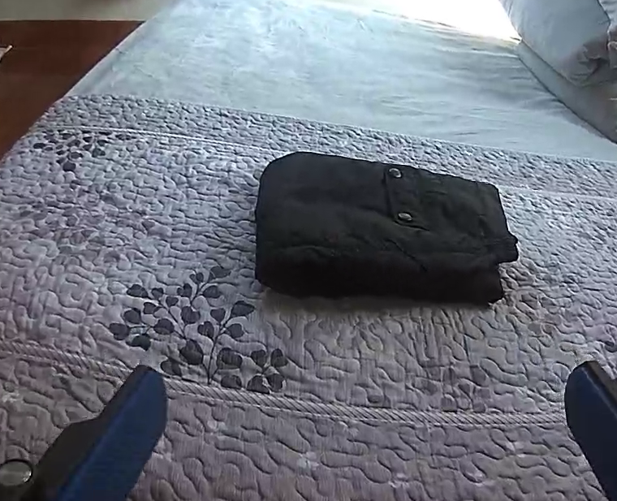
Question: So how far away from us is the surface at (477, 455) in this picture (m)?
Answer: 0.46

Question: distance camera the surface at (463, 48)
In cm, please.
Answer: 148

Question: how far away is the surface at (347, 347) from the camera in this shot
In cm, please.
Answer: 55

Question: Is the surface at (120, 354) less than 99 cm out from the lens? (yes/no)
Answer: Yes

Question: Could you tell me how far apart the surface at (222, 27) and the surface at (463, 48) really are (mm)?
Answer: 775

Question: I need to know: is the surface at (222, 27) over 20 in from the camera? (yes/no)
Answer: Yes

